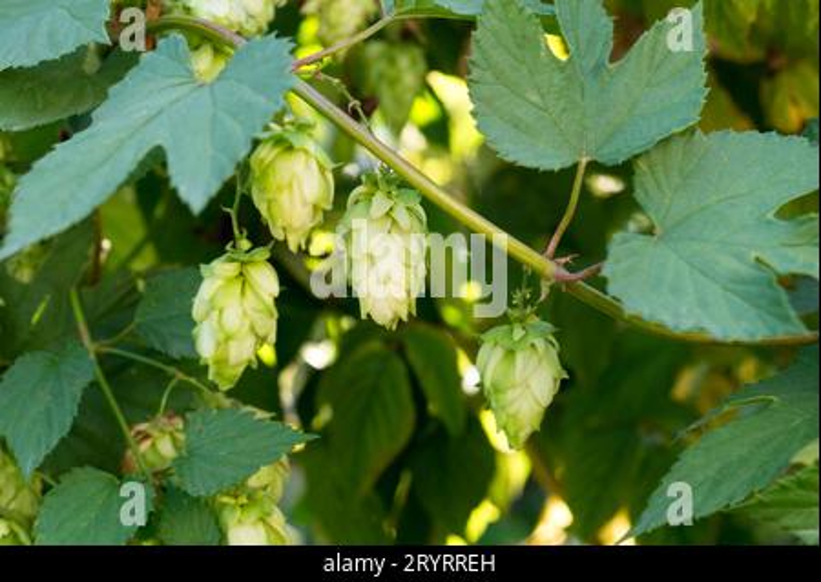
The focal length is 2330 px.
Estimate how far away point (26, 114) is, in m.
0.629
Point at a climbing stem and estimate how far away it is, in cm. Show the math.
Location: (104, 382)
Edges: (72, 289), (146, 478)
Apparent size = √((146 - 72)² + (478 - 289)²) = 203 px
True size ≈ 6.2 cm
Depth = focal length · true size / apparent size = 2330 · 6.2 / 203 = 71.2 cm
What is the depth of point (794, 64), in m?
0.856
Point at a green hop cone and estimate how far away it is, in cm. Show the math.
Location: (385, 249)
Edges: (380, 176), (391, 329)
Apparent size = √((391 - 380)² + (329 - 176)²) = 153 px
True size ≈ 3.9 cm
Depth = focal length · true size / apparent size = 2330 · 3.9 / 153 = 59.4 cm
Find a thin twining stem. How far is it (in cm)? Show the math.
Location: (462, 208)
Edges: (161, 22), (812, 340)
Apparent size = √((812 - 161)² + (340 - 22)²) = 725 px
True size ≈ 18.4 cm
Depth = focal length · true size / apparent size = 2330 · 18.4 / 725 = 59.1 cm
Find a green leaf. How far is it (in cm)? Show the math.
Location: (367, 413)
Edges: (362, 493), (373, 345)
Apparent size = √((373 - 362)² + (493 - 345)²) = 148 px
True size ≈ 5.5 cm
Depth = focal length · true size / apparent size = 2330 · 5.5 / 148 = 86.6 cm
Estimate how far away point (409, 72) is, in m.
0.770
